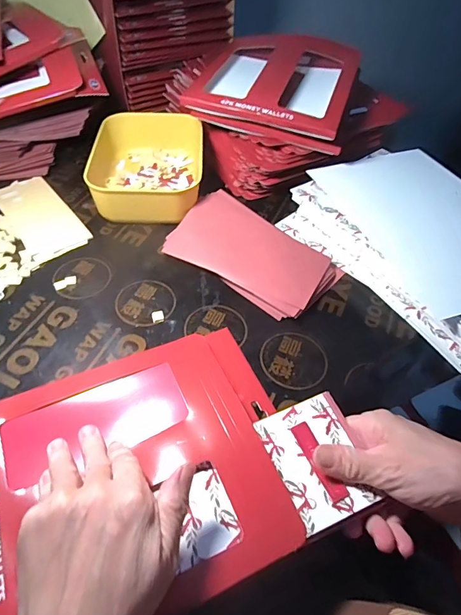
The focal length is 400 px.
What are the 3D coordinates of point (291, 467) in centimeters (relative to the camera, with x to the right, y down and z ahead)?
(4.6, 12.2, 30.9)

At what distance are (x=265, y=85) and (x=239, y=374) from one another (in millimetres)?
383

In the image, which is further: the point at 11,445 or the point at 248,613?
the point at 248,613

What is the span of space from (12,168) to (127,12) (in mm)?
288

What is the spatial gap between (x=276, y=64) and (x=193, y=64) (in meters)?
0.163

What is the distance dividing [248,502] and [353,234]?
0.296 m

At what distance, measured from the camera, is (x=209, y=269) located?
440 millimetres

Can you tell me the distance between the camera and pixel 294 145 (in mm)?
510

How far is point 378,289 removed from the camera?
1.453 ft

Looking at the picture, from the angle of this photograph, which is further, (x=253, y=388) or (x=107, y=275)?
(x=107, y=275)

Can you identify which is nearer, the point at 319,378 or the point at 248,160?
the point at 319,378

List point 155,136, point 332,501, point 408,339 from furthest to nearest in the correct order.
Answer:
point 155,136 > point 408,339 > point 332,501

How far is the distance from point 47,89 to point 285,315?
453mm

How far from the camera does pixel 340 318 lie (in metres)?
0.421

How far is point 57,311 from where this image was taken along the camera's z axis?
0.406 metres

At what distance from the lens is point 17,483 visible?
0.292 metres

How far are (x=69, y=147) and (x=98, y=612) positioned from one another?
23.90 inches

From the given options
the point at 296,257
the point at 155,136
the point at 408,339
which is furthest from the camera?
the point at 155,136

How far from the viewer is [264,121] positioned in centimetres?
49.0

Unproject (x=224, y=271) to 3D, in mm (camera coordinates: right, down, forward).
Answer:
(-7, -41, 440)

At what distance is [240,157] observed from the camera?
51.5cm

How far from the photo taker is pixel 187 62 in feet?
2.145

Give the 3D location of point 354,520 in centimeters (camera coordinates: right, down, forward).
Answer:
(9.0, 15.5, 29.8)
